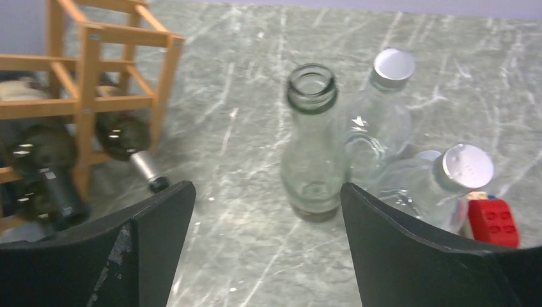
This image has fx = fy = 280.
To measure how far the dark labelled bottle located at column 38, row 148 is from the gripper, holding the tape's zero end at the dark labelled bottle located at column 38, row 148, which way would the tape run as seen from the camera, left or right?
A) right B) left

A)

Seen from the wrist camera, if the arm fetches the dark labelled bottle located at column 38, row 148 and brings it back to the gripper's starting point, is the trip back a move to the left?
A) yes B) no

B)

